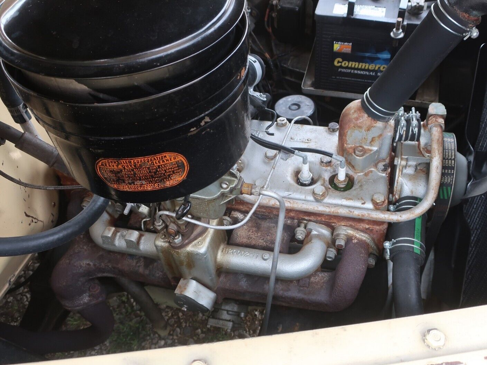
The black rubber hose at (408, 260) width (mm)?
51 millimeters.
In this image, which is closer: the battery label 'federated auto parts' or the orange decal label?
The orange decal label.
Guess the length of the orange decal label. Give it in mm.
96 millimeters.
Distance of the orange decal label at (143, 172) relative to the battery label 'federated auto parts' at (359, 61) (mm)?
678 millimeters.
